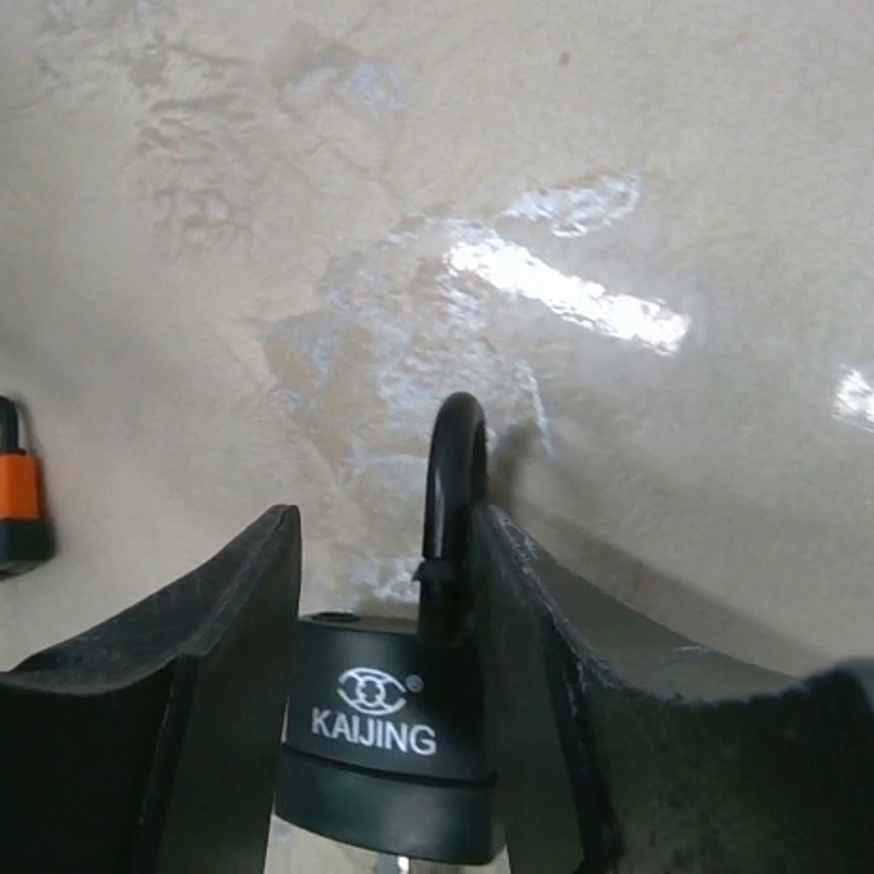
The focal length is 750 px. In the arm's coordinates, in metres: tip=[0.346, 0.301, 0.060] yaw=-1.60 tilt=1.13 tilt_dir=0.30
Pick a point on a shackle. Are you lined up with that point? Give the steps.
Shackle: pixel (454, 477)
Spot straight below the gripper: (480, 525)
Error right in the image ≈ 0.015 m (measured parallel to the ground, though from here the point appears left of the landing spot)
Error up in the image ≈ 0.008 m
Image right, in the arm's axes = (cos(yaw), sin(yaw)) = (cos(-1.60), sin(-1.60)) = (-0.029, -1.000)
Image up, in the arm's axes = (-sin(yaw), cos(yaw)) = (1.000, -0.029)
Move = error right × image right + error up × image up = 0.015 × (-0.029, -1.000) + 0.008 × (1.000, -0.029) = (0.008, -0.015) m
Goal = tip + move = (0.346, 0.301) + (0.008, -0.015) = (0.354, 0.286) m
Distance to move = √(0.008² + (-0.015)²) = 0.017 m
Lined up (within 0.02 m)? 0.017 < 0.02, so yes
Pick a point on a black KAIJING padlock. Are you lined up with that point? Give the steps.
Black KAIJING padlock: pixel (390, 742)
Spot straight below the gripper: (480, 525)
Error right in the image ≈ -0.011 m
Error up in the image ≈ -0.047 m
Image right, in the arm's axes = (cos(yaw), sin(yaw)) = (cos(-1.60), sin(-1.60)) = (-0.029, -1.000)
Image up, in the arm's axes = (-sin(yaw), cos(yaw)) = (1.000, -0.029)
Move = error right × image right + error up × image up = -0.011 × (-0.029, -1.000) + (-0.047) × (1.000, -0.029) = (-0.047, 0.012) m
Goal = tip + move = (0.346, 0.301) + (-0.047, 0.012) = (0.299, 0.313) m
Distance to move = √((-0.047)² + 0.012²) = 0.049 m
Lined up (within 0.02 m)? 0.049 ≥ 0.02, so no
